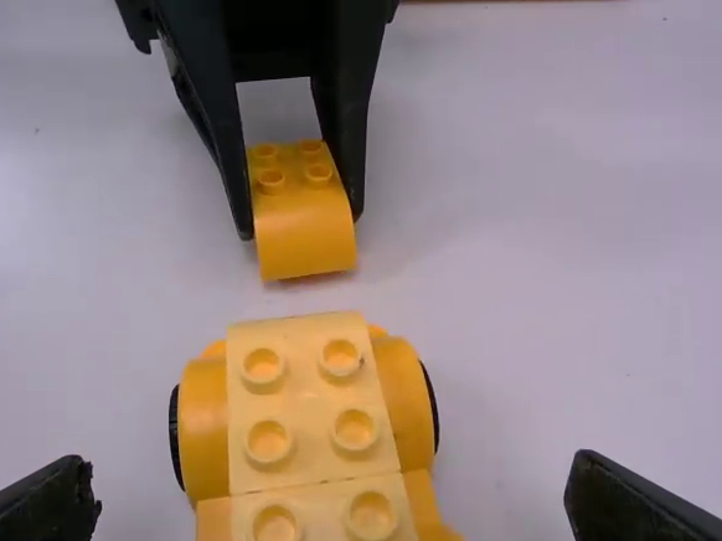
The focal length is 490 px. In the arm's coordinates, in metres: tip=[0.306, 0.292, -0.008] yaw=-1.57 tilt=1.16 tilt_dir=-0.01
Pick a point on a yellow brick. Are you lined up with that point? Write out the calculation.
Yellow brick: at (309, 422)
Going straight down, the gripper lands at: (330, 481)
Offset right in the image ≈ -0.004 m
Offset up in the image ≈ 0.009 m
Image right, in the arm's axes = (cos(yaw), sin(yaw)) = (cos(-1.57), sin(-1.57)) = (0.001, -1.000)
Image up, in the arm's axes = (-sin(yaw), cos(yaw)) = (1.000, 0.001)
Move = offset right × image right + offset up × image up = -0.004 × (0.001, -1.000) + 0.009 × (1.000, 0.001) = (0.009, 0.004) m
Goal = tip + move = (0.306, 0.292) + (0.009, 0.004) = (0.315, 0.296) m
Length of the move = √(0.009² + 0.004²) = 0.010 m
Lined up (within 0.02 m)? 0.010 < 0.02, so yes
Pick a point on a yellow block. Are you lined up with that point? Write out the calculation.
Yellow block: at (304, 228)
Going straight down, the gripper lands at: (330, 481)
Offset right in the image ≈ -0.007 m
Offset up in the image ≈ 0.085 m
Image right, in the arm's axes = (cos(yaw), sin(yaw)) = (cos(-1.57), sin(-1.57)) = (0.001, -1.000)
Image up, in the arm's axes = (-sin(yaw), cos(yaw)) = (1.000, 0.001)
Move = offset right × image right + offset up × image up = -0.007 × (0.001, -1.000) + 0.085 × (1.000, 0.001) = (0.085, 0.007) m
Goal = tip + move = (0.306, 0.292) + (0.085, 0.007) = (0.391, 0.299) m
Length of the move = √(0.085² + 0.007²) = 0.085 m
Lined up (within 0.02 m)? 0.085 ≥ 0.02, so no
